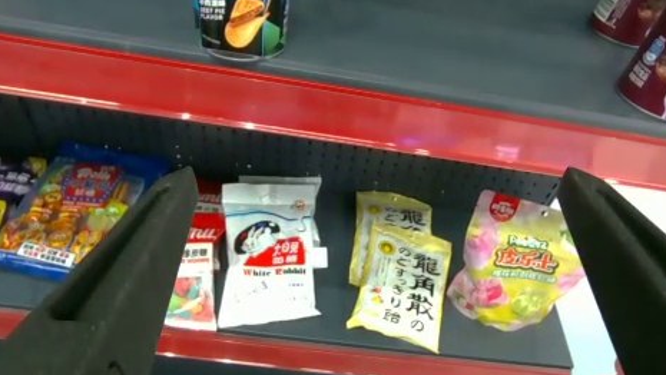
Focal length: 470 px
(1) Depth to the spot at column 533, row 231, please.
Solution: 615 millimeters
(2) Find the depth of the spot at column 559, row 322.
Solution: 719 millimeters
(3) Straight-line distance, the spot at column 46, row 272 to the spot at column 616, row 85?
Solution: 703 millimeters
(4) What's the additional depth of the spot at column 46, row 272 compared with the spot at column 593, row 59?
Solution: 208 millimeters
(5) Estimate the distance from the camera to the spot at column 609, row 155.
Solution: 369 millimeters
